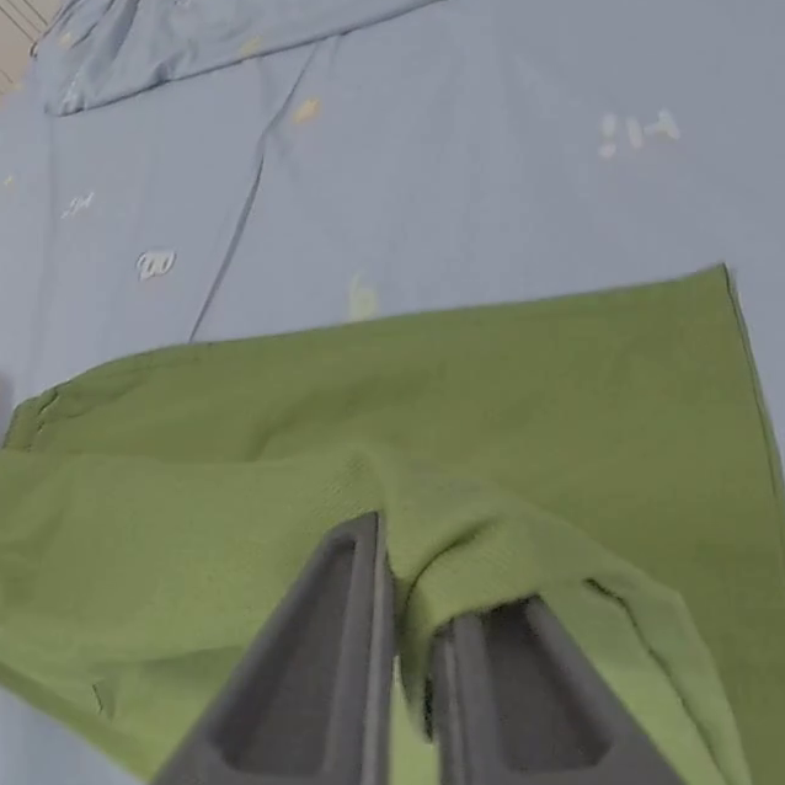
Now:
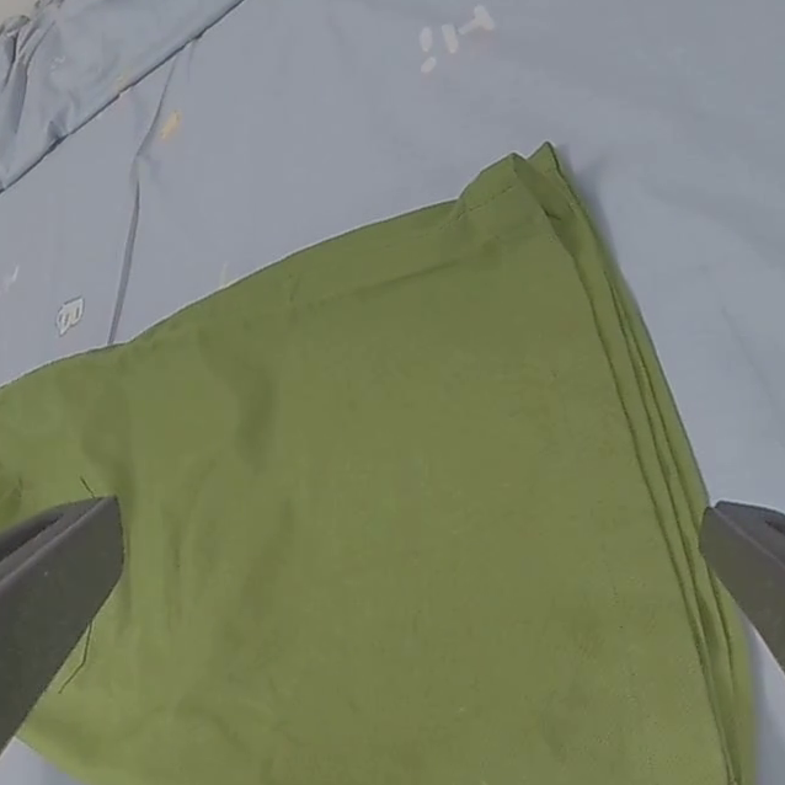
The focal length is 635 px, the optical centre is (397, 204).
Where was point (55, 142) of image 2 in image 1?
[159, 82]
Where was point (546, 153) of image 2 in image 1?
[721, 273]
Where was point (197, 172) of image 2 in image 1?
[334, 170]
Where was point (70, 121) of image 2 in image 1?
[182, 67]
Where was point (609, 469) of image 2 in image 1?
[728, 549]
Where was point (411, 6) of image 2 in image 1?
[594, 87]
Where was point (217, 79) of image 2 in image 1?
[366, 84]
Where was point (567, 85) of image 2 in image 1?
[741, 214]
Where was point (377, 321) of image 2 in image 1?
[531, 373]
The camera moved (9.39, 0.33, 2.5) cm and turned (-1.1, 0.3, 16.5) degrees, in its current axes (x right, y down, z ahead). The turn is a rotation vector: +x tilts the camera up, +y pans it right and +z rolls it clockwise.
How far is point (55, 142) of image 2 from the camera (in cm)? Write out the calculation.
Match in image 1: (159, 82)
Lens distortion: too large to triangulate
Depth: about 76.5 cm
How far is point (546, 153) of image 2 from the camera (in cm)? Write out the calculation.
Match in image 1: (721, 273)
Lens distortion: too large to triangulate
Depth: about 26.6 cm
